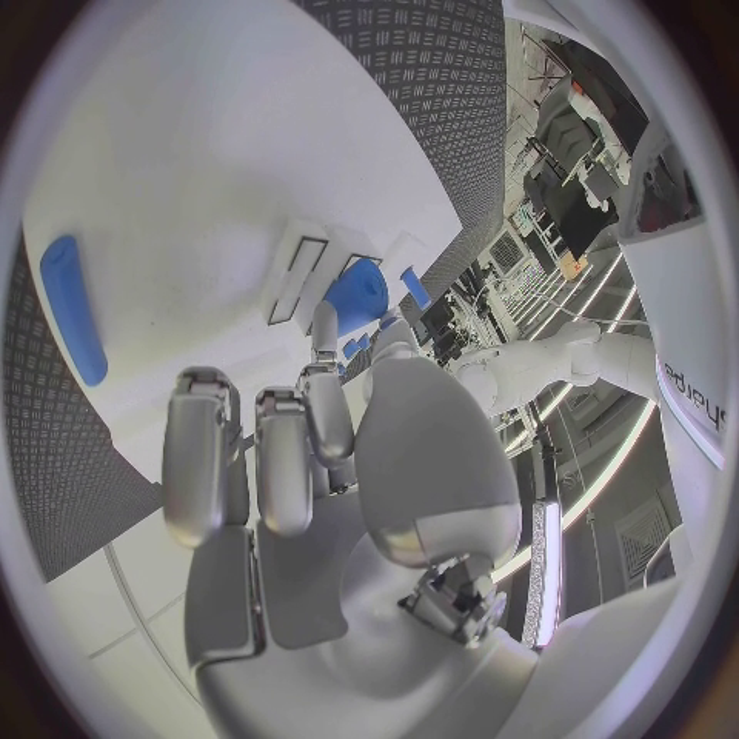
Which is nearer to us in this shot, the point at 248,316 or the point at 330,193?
Comparing the point at 248,316 with the point at 330,193, the nearer to the camera is the point at 330,193.

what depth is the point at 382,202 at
The range from the camera to the point at 382,202 is 12 centimetres.

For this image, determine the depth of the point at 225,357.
In this image, the depth of the point at 225,357 is roughly 13 centimetres.

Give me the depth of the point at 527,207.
From the lens, the point at 527,207 is about 179 centimetres away.

